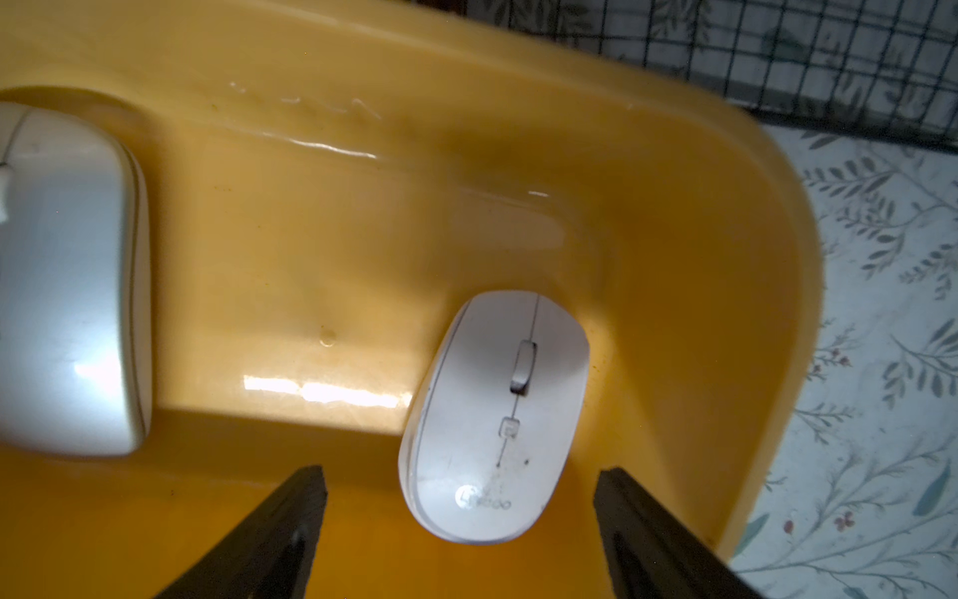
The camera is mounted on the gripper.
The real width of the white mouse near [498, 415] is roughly 6 cm.
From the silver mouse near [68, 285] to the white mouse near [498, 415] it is 13 cm.
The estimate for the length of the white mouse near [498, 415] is 9 cm.
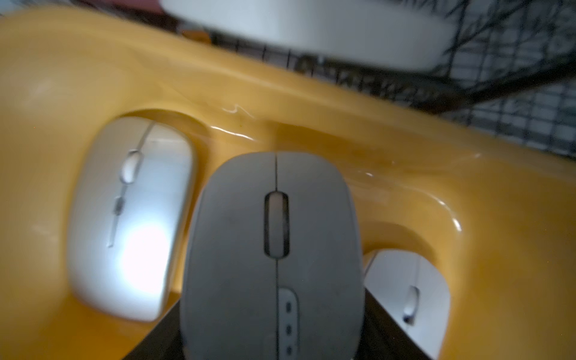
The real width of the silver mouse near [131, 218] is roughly 5 cm.
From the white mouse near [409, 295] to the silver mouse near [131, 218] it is 15 cm.
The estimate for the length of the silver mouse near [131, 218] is 10 cm.
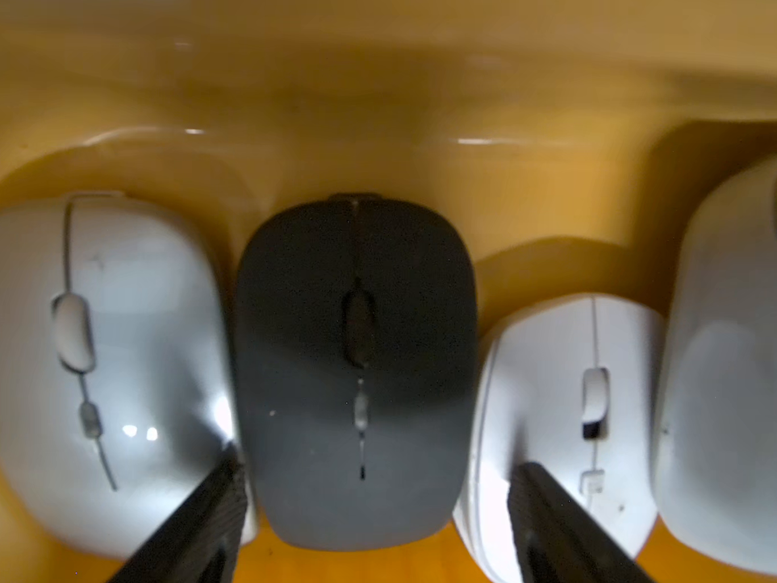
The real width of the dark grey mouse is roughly 5 cm.
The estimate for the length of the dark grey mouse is 9 cm.
